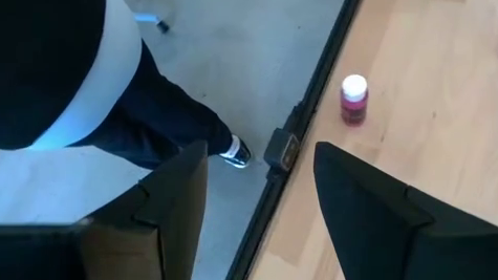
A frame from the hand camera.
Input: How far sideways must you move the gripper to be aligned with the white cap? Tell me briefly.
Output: 13.1cm right, roughly.
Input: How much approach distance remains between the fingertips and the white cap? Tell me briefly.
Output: 28.2cm in the pointing direction.
